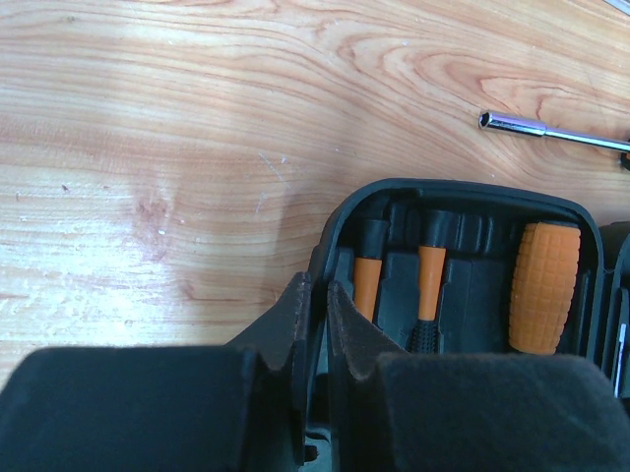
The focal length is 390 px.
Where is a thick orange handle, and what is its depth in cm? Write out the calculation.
Position in the image: (431, 256)
Endpoints: (432, 247), (432, 320)
Span in pixels = 320 − 247 = 73 px
True span ≈ 3.2 cm
Depth = focal length × true span ÷ span in pixels = 390 × 3.2 ÷ 73 = 17.1 cm
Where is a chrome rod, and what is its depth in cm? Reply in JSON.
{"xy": [490, 120], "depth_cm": 19.2}
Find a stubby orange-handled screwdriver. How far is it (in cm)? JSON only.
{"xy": [543, 284], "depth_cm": 17.5}
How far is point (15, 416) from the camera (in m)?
0.031
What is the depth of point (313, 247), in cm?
17.5
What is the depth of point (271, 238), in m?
0.169
